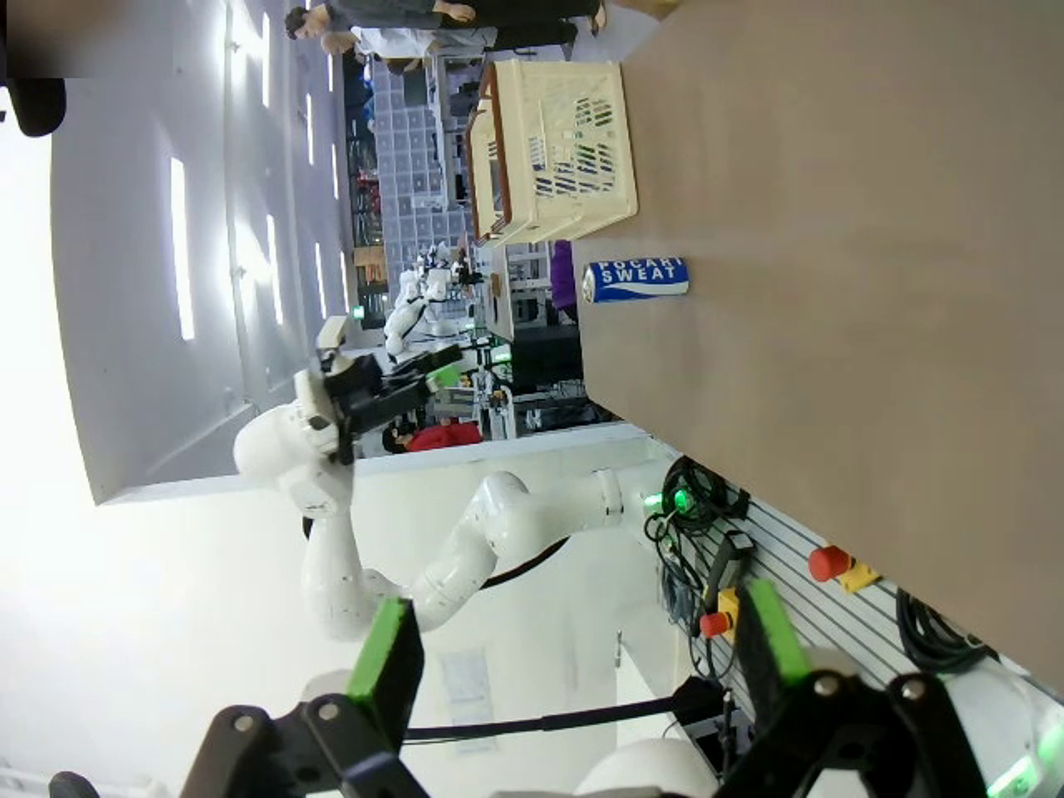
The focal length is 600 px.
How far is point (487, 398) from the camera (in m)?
3.645
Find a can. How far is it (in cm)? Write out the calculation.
Position in the image: (634, 280)
Opposite edges: (633, 260), (637, 300)
Size in pixels = √((637 - 633)² + (300 - 260)²) = 40 px
True size ≈ 5.0 cm
Depth = focal length · true size / size in pixels = 600 · 5.0 / 40 = 75.0 cm
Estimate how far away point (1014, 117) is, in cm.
24.9
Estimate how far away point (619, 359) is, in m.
1.071
